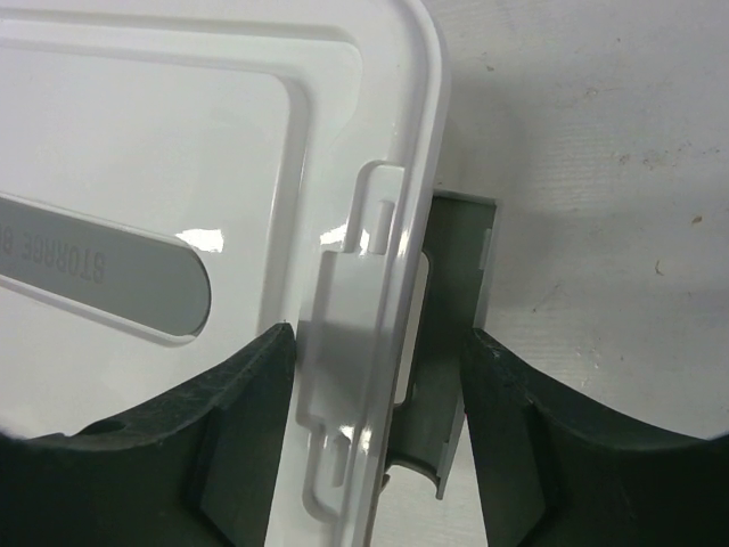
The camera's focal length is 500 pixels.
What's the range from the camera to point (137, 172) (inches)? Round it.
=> 7
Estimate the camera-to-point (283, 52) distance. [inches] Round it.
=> 7
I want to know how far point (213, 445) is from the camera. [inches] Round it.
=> 3
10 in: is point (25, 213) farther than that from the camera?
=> nope
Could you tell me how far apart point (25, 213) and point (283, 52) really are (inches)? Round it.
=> 5
